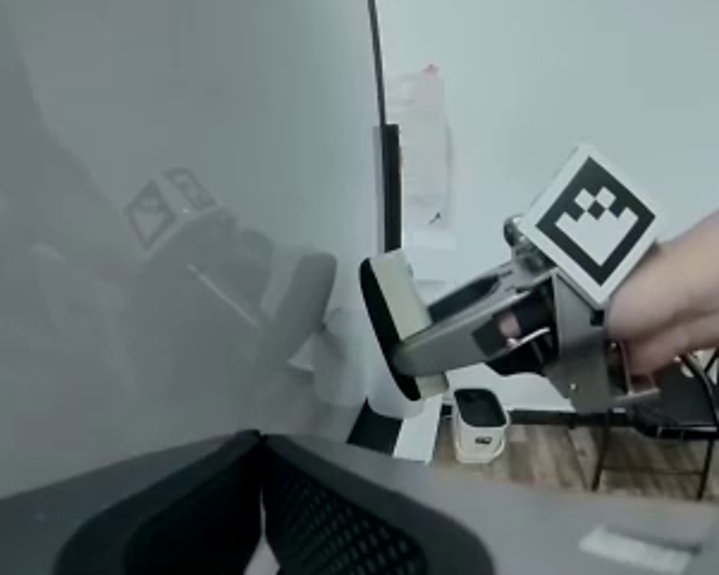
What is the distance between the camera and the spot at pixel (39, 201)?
5.9cm
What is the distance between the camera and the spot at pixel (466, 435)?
139.7cm
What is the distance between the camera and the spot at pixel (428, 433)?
135.1cm
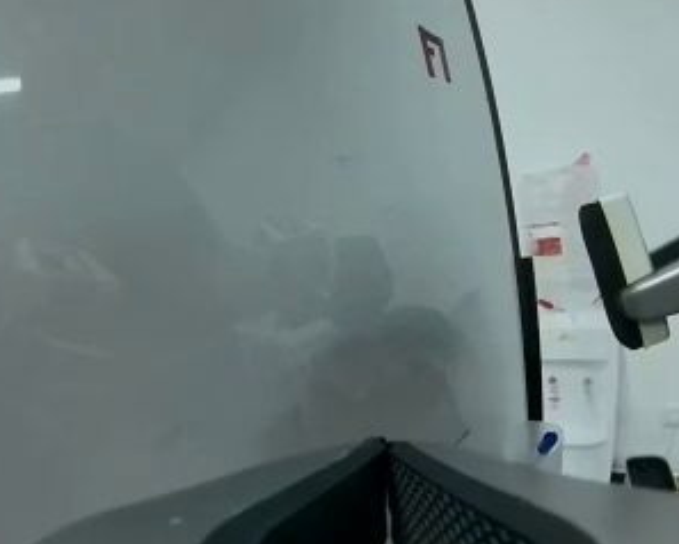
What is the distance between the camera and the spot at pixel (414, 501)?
8.4cm
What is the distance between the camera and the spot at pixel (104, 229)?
13.0cm
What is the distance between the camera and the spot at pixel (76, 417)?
11.7cm
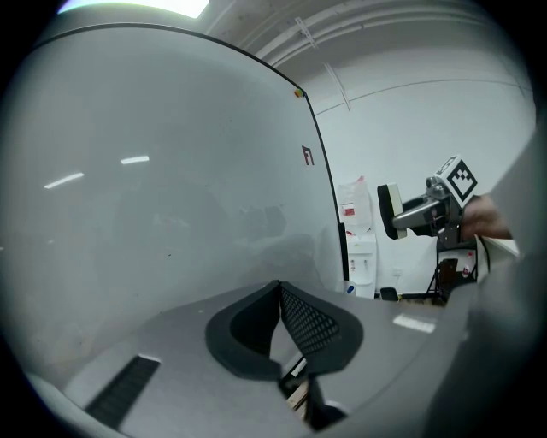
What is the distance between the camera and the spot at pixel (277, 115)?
26.9cm
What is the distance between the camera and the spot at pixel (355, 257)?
102.1cm
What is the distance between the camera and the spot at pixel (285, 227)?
25.9cm
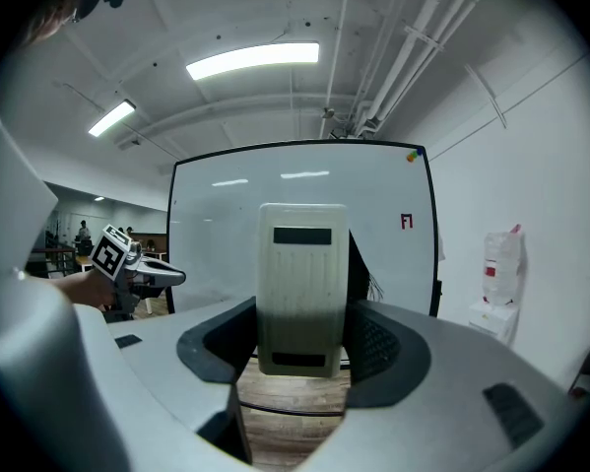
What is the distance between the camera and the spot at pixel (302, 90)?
161.0cm
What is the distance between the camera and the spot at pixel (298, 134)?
253.7cm
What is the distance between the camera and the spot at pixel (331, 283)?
8.2cm
